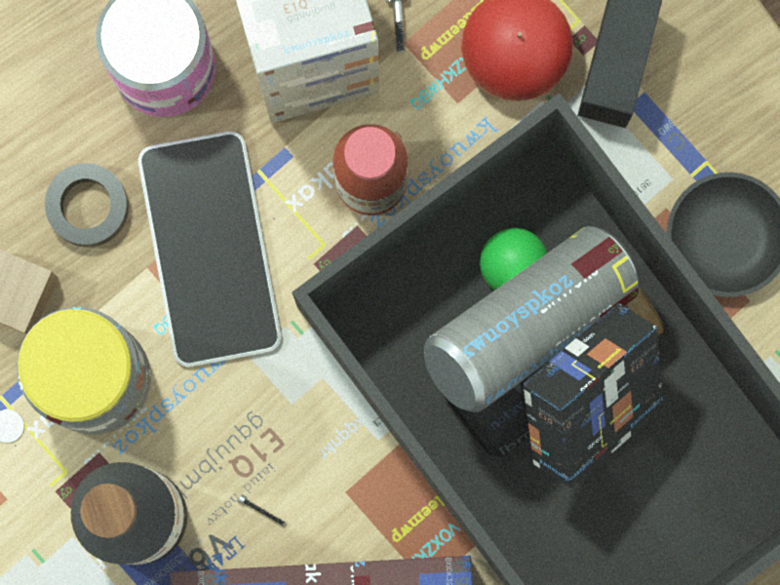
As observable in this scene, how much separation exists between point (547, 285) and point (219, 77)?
0.282m

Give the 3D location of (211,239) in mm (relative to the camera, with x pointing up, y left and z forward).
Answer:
(34, 113, 1998)

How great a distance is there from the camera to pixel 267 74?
5.972 ft

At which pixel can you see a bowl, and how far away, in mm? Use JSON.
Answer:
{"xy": [728, 232], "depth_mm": 2003}

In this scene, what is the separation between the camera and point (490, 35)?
1956mm

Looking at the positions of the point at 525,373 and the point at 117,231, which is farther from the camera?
the point at 117,231

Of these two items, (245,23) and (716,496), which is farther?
(716,496)

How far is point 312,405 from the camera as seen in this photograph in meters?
1.998

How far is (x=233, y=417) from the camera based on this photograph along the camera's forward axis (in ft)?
6.552

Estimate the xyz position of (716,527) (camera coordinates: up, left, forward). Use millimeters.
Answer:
(-148, -205, 1988)

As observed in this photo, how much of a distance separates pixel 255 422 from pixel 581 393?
24.7cm

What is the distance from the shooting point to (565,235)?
78.89 inches

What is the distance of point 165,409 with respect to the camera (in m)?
1.998

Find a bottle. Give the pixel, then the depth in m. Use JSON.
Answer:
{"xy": [370, 169], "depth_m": 1.872}

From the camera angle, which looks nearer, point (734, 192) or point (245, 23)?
point (245, 23)

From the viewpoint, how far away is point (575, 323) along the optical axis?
1874 mm

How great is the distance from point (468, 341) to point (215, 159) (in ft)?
0.818

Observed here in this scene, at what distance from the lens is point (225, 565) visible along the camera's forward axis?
1.989 metres

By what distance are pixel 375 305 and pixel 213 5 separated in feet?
0.719
